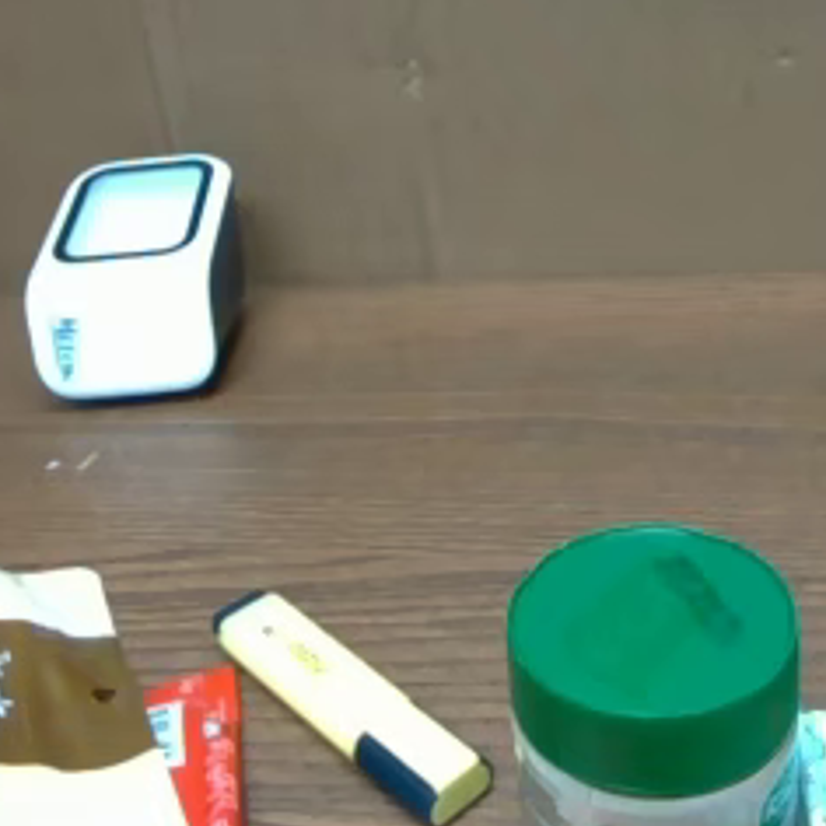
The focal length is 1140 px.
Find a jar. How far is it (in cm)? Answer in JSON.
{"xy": [656, 617], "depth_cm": 25.2}
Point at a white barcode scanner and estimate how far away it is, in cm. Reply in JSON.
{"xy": [141, 267], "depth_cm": 53.8}
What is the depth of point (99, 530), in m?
0.457
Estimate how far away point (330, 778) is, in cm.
32.8
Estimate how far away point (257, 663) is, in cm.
36.2
